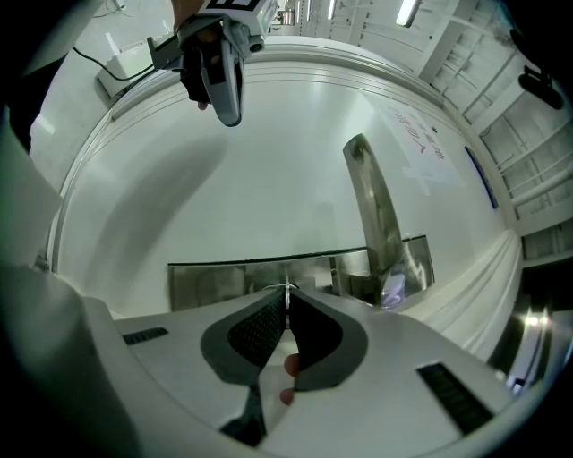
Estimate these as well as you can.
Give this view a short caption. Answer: Gripper at a metal handle and plate
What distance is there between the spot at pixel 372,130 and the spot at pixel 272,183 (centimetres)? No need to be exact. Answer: 23 cm
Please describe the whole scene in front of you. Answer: A shiny metal plate with a curved, lever-like handle is in front of my dark gripper jaws, against a smooth white surface with a raised border. Another gripper device reaches in from the top, and red writing is visible on the right side of the surface. Beyond it there is a white ceiling with beams and bright lights.
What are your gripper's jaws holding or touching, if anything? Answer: The jaw tips appear to be at the edge of a long, shiny metal plate.
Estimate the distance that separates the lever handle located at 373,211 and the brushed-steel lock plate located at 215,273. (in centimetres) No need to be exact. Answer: 15 cm
